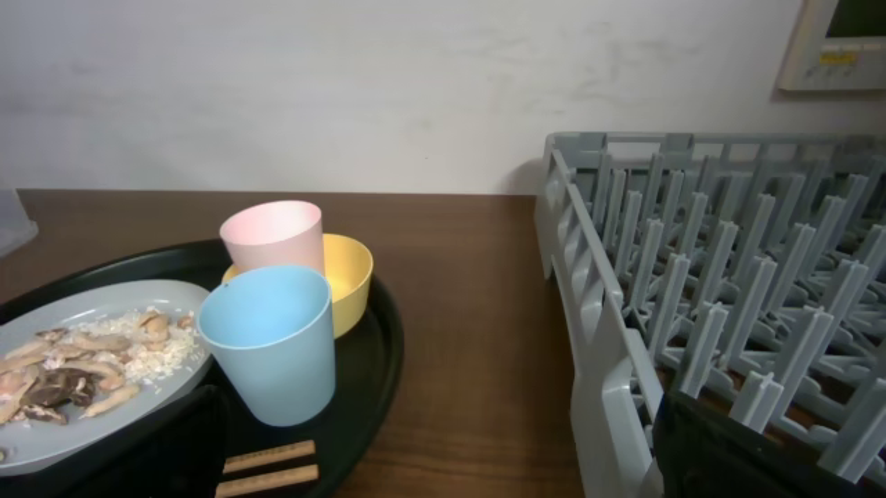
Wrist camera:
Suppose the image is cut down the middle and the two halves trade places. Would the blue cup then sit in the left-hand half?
No

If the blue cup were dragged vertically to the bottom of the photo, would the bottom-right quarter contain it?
No

